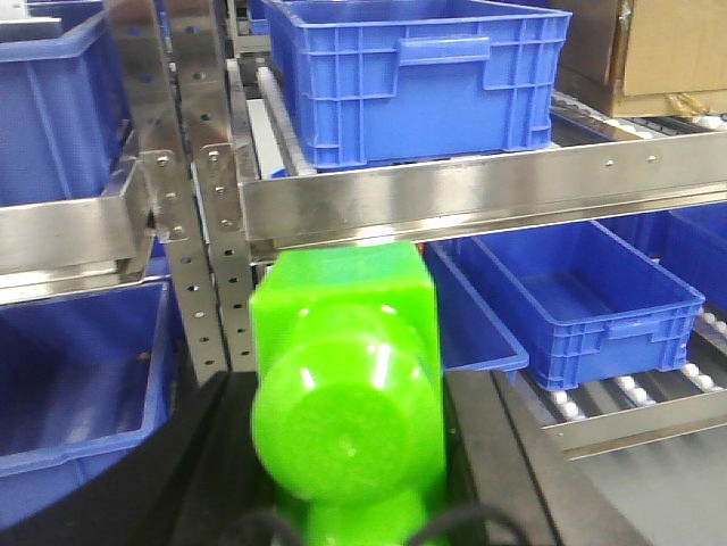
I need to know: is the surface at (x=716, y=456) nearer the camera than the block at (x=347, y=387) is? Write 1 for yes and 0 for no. 0
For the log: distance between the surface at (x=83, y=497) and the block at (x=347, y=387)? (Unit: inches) Approximately 1.5 in
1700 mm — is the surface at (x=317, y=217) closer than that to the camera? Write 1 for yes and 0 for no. 1
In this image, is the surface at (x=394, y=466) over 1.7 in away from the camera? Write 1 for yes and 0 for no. 1
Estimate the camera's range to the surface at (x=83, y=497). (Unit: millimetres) Approximately 76 mm
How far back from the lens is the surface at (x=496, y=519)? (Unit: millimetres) Approximately 74 mm
